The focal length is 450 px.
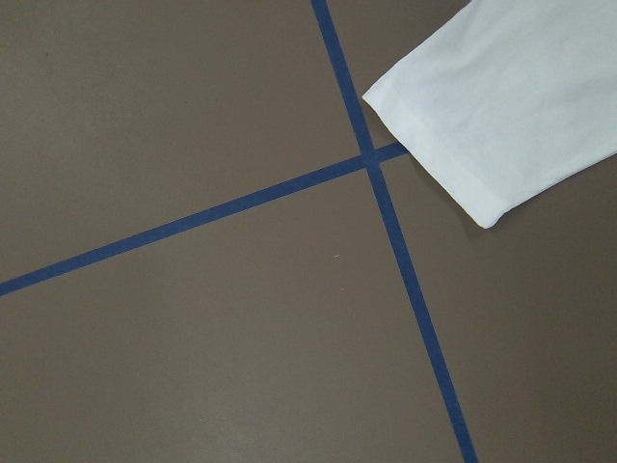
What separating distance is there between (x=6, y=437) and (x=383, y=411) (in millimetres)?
327

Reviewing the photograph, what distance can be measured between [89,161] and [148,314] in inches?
5.09

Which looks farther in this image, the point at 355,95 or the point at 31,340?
the point at 31,340

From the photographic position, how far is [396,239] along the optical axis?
32.3 cm

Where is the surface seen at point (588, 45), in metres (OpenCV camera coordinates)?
(0.183, -0.123, 0.291)

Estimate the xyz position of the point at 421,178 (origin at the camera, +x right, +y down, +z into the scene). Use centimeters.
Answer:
(8.0, -3.9, 31.9)

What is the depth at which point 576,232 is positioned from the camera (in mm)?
307

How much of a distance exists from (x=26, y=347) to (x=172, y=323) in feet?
0.437

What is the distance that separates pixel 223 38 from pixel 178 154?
0.091 m

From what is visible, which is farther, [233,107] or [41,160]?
[41,160]

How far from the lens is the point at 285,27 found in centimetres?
31.8

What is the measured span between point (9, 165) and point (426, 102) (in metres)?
0.328

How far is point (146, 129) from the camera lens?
0.341 meters

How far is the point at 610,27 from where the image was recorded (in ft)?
0.947

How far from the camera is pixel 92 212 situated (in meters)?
0.355

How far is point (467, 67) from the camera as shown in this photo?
0.302m

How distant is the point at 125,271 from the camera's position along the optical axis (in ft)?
1.170

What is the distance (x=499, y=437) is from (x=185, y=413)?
241mm

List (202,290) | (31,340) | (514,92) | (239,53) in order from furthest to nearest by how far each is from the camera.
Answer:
(31,340) > (202,290) > (239,53) > (514,92)

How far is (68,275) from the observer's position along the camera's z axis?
364 mm

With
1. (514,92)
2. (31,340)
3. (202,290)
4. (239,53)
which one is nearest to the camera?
(514,92)

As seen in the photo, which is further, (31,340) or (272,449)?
(31,340)

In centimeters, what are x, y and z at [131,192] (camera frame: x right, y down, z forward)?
(-13.8, -3.2, 34.8)
